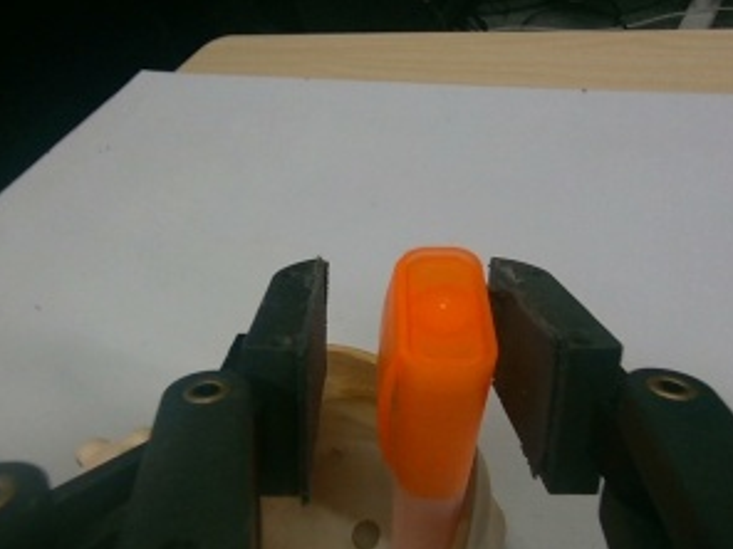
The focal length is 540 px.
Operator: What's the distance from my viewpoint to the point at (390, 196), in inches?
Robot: ~11in
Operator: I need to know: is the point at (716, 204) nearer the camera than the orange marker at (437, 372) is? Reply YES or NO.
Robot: NO
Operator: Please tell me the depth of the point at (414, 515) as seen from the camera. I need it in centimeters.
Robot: ~8cm
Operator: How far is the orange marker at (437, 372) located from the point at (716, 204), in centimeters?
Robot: ~22cm
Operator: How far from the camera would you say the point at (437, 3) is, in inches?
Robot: ~55in
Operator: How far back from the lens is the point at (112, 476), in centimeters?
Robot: ~6cm
